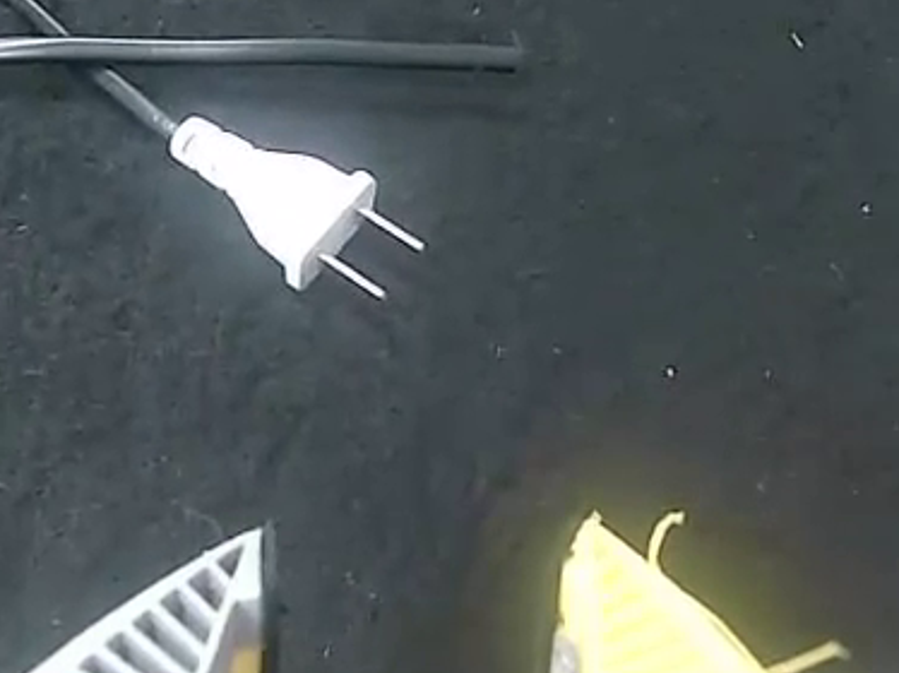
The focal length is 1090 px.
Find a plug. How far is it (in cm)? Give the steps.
Location: (301, 207)
Edge pixels: (252, 237), (331, 166)
Size in pixels = √((331 - 252)² + (237 - 166)²) = 106 px
True size ≈ 2.2 cm
Distance from the camera = focal length × true size / size in pixels = 1090 × 2.2 / 106 = 22.6 cm
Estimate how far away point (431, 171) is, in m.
0.233
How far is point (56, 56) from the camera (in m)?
0.239
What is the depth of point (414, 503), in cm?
20.0
